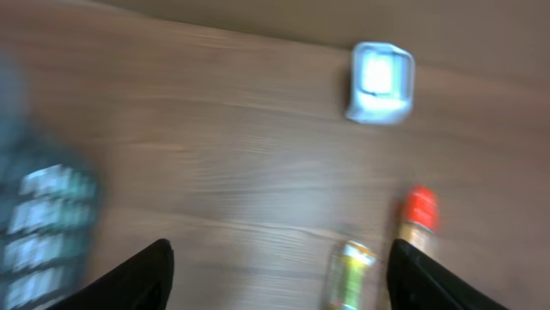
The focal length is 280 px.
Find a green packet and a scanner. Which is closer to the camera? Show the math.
Green packet: at (348, 271), depth ≈ 42.6 cm
Scanner: at (380, 82), depth ≈ 49.9 cm
Depths: 42.6 < 49.9
Answer: green packet
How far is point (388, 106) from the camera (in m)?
0.51
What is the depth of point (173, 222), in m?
0.46
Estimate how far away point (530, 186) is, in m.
0.56
